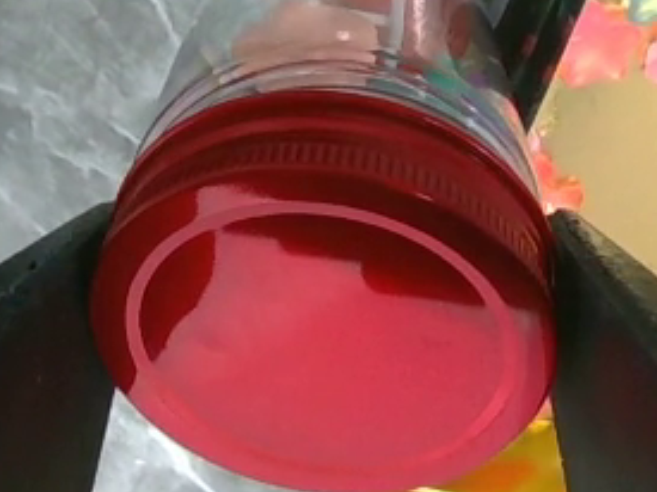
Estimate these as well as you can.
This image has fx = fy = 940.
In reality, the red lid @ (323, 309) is 59 millimetres wide.
